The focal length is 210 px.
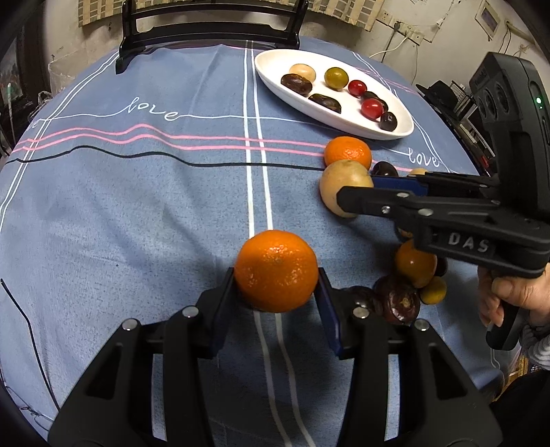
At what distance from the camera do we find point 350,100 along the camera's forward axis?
281 millimetres

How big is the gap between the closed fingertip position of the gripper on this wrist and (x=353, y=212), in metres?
0.067

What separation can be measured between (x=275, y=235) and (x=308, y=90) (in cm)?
21.9

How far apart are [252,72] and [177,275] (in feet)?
0.981

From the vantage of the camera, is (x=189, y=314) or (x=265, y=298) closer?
(x=189, y=314)

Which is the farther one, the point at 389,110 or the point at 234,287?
the point at 389,110

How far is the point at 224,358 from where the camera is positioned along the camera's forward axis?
3.96 inches

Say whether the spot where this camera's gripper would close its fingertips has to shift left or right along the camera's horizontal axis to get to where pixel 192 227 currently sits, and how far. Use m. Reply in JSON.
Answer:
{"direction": "left", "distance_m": 0.056}

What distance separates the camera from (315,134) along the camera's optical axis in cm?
21.8

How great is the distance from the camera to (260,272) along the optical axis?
0.101 metres

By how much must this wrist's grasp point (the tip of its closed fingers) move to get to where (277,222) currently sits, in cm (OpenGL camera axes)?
(0.3, 3.1, -2.6)

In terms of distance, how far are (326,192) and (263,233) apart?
0.068m

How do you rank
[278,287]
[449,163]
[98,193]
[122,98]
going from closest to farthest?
[278,287]
[98,193]
[122,98]
[449,163]

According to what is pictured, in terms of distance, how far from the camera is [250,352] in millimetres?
106

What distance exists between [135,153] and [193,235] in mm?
98

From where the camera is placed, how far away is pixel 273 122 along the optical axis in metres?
0.213

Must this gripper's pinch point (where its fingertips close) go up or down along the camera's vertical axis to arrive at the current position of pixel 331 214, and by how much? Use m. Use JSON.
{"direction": "up", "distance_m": 0.038}

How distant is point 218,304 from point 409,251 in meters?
0.144

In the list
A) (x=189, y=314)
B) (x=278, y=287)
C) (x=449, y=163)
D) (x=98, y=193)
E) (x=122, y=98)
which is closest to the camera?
(x=189, y=314)

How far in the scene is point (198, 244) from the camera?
131 mm

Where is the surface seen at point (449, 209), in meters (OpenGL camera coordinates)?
(0.081, 0.004, -0.074)

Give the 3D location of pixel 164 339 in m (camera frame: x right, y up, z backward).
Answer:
(-0.039, -0.043, -0.058)

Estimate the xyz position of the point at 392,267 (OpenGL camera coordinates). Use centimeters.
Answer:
(10.1, -4.3, -15.8)

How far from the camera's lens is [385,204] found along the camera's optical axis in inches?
4.34

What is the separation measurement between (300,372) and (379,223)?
14.2 centimetres

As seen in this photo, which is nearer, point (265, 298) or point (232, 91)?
point (265, 298)

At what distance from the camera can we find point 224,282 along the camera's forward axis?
102 millimetres
